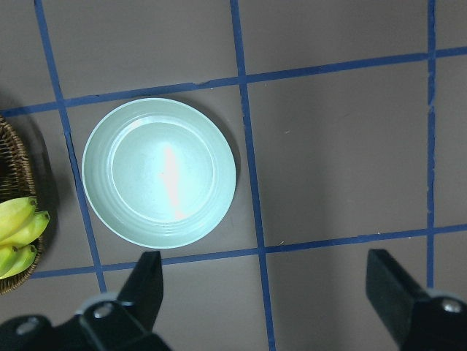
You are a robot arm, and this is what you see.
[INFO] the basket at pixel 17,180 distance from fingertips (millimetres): 433
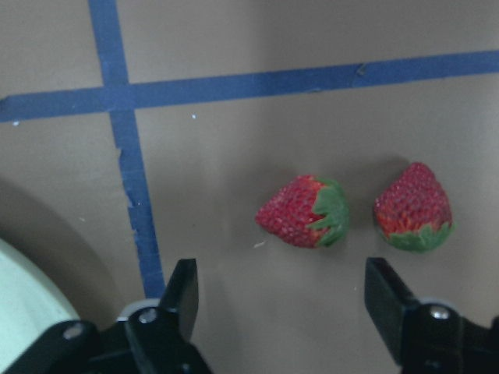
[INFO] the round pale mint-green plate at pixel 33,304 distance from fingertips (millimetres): 104
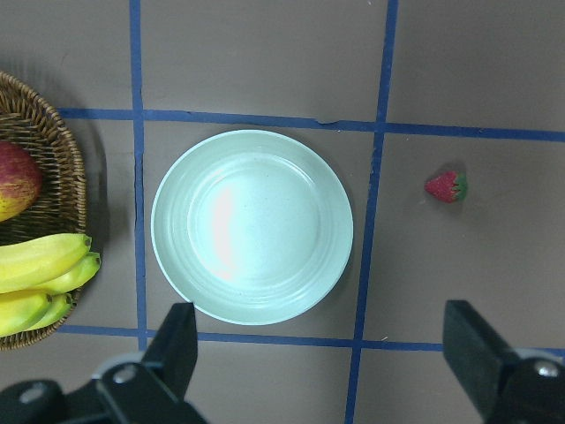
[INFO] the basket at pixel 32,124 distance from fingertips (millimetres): 374
